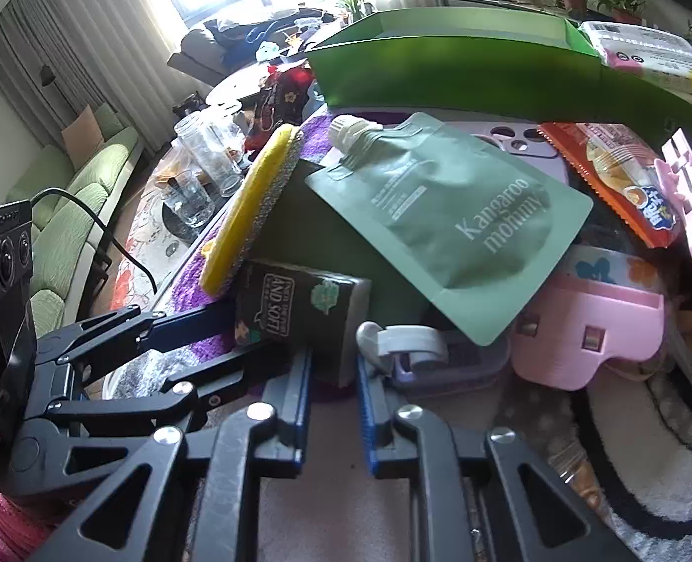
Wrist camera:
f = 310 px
- From where this photo was taken, how far away is the point at (x=139, y=225)?
- 139.8 cm
- From where this photo was taken, how far away is the pale clip @ (x=411, y=345)?
- 9.9 cm
- From where this photo was taken, how far away is the green spouted pouch @ (x=451, y=220)?
- 11.3 cm
